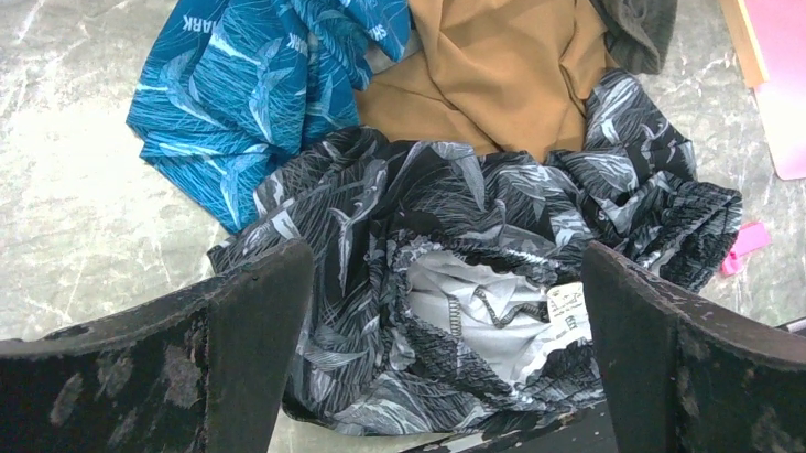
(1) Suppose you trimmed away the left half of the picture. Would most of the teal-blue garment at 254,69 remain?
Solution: no
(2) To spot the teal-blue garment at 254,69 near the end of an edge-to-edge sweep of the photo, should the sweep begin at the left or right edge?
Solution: right
